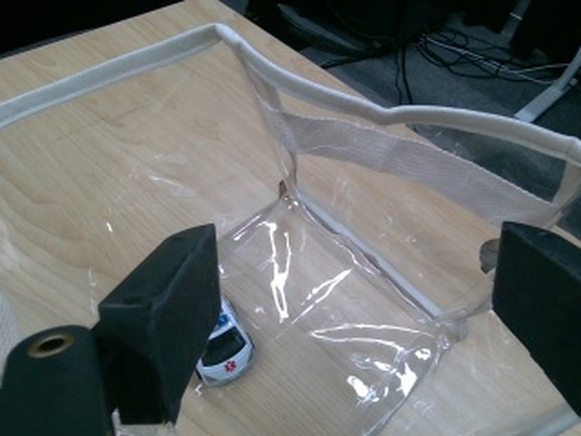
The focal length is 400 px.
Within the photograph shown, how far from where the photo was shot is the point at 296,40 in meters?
1.639

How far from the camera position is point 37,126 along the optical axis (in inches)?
16.00

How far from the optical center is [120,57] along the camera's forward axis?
0.198 m

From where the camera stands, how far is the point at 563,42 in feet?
5.396

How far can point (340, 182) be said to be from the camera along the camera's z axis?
395 mm

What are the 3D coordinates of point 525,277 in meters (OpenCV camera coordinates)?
(0.052, 0.013, 0.083)

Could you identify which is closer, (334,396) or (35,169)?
(334,396)

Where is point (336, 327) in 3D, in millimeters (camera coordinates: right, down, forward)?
(37, 87, 309)

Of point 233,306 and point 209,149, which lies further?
point 209,149

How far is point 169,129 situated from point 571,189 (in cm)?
36.3

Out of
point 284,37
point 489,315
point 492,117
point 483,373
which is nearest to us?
point 492,117

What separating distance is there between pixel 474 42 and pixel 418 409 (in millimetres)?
1941

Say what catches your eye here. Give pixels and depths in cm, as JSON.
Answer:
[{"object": "small white toy car", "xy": [224, 351], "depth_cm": 27.0}, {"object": "white webbing strap", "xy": [394, 153], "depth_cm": 22.4}]

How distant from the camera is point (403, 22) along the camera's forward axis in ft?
4.910

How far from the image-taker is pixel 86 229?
345 mm

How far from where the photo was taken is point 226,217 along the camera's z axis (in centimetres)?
36.2

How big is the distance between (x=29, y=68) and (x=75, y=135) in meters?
0.123

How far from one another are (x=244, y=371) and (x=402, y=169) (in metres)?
0.177
